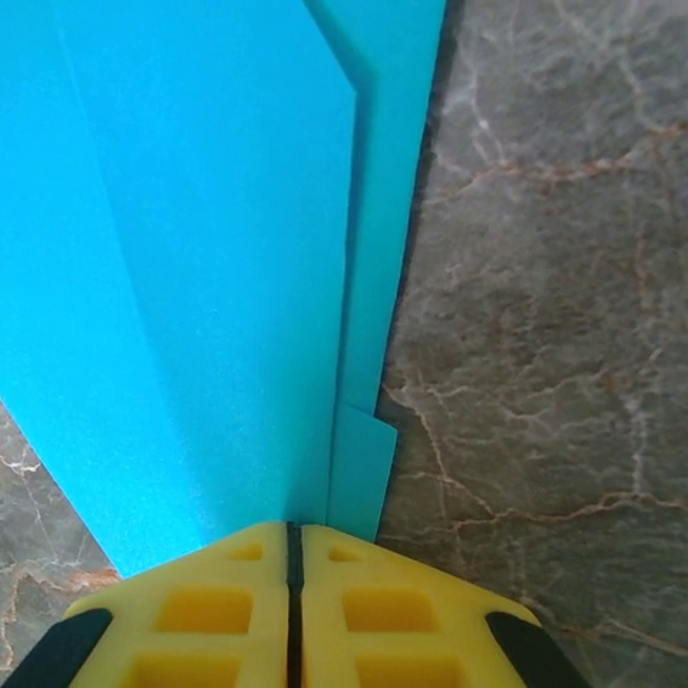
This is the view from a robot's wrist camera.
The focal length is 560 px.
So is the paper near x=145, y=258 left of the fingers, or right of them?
left

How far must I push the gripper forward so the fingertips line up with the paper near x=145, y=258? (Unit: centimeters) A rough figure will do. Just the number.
2

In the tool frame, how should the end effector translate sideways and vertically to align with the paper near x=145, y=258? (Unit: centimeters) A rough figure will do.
left 2 / up 4

